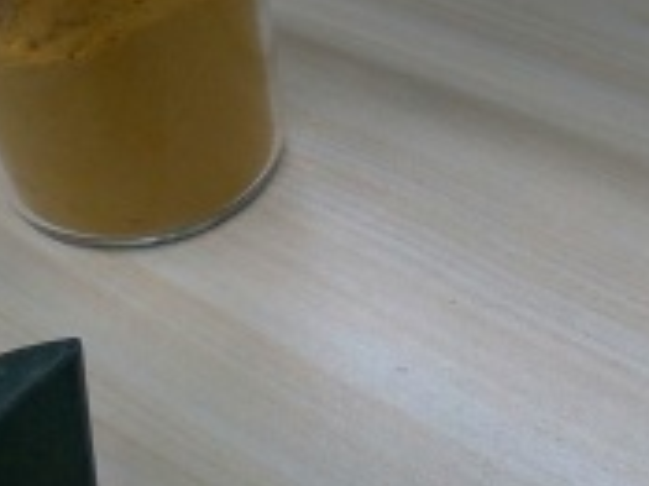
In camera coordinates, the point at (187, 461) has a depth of 18.5 centimetres.
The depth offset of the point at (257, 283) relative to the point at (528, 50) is -7.0 centimetres.
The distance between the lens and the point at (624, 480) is 17.0 centimetres.
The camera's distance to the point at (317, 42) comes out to 30.7 centimetres.
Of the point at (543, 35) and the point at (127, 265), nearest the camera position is the point at (127, 265).
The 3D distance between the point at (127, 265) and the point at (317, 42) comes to 12.1 centimetres.
